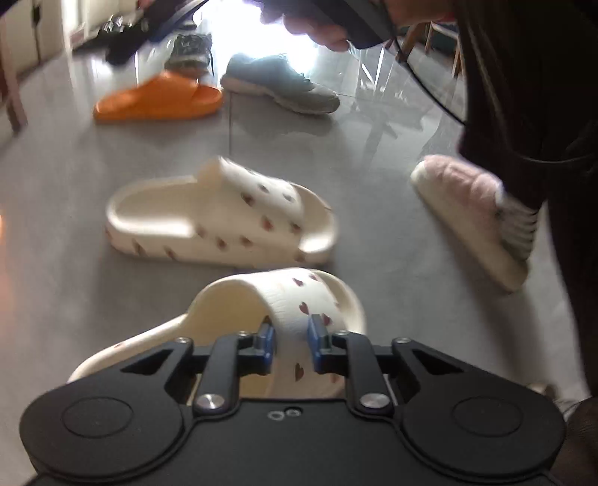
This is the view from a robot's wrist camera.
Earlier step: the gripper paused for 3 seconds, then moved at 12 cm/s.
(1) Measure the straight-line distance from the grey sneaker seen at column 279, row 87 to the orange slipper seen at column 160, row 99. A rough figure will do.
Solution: 20 cm
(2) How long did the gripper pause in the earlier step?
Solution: The gripper paused for 3 seconds.
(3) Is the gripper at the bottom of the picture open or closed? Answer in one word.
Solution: Open
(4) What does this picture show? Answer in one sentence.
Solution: A black gripper reaches toward a cream slide with small dark hearts on a grey floor, with other footwear around and a person standing at the right.
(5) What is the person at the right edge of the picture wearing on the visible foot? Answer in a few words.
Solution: A pink and white shoe
